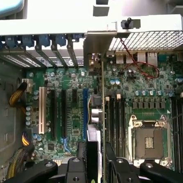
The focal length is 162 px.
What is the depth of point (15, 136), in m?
0.282
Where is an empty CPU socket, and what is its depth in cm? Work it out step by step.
Pixel: (147, 139)
Opposite edges: (135, 143), (162, 143)
Size in the image = 162 − 135 = 27 px
Actual size ≈ 5.0 cm
Distance = focal length × actual size / size in the image = 162 × 5.0 / 27 = 30.0 cm
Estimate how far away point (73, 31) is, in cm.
16.3
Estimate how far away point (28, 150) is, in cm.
23.9
